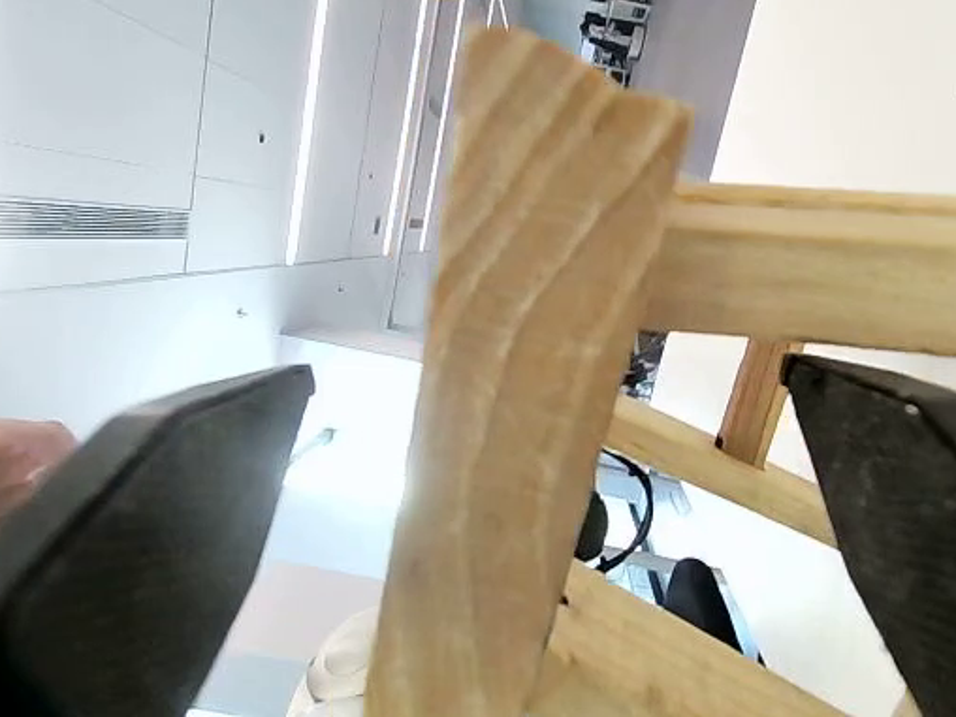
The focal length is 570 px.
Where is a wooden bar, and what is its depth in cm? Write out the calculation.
Position in the image: (567, 160)
Opposite edges: (424, 370), (612, 399)
Apparent size = √((612 - 424)² + (399 - 370)²) = 190 px
Real size ≈ 2.4 cm
Depth = focal length · real size / apparent size = 570 · 2.4 / 190 = 7.2 cm
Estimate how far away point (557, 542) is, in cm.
7.3
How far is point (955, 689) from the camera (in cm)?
6.2
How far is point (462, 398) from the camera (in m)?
0.071
